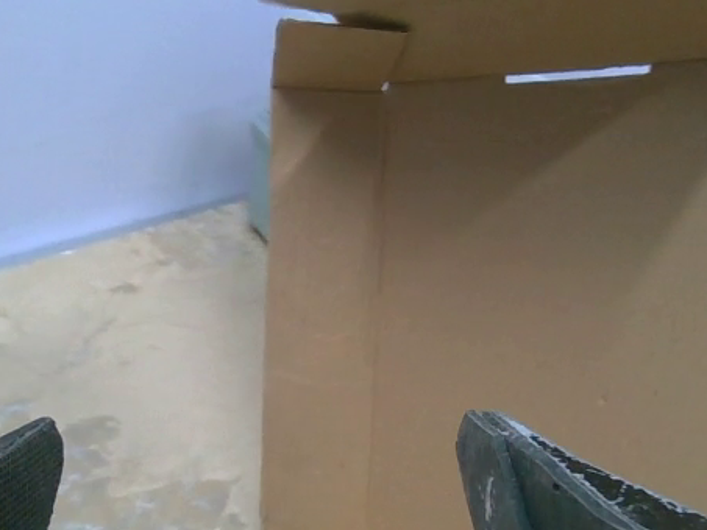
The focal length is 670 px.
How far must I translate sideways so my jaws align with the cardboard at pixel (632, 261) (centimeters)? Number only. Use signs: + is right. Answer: 14.4
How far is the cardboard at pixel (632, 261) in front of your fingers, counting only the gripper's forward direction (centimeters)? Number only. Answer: 12.0
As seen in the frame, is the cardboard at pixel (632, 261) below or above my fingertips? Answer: above
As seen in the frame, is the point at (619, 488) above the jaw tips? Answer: no
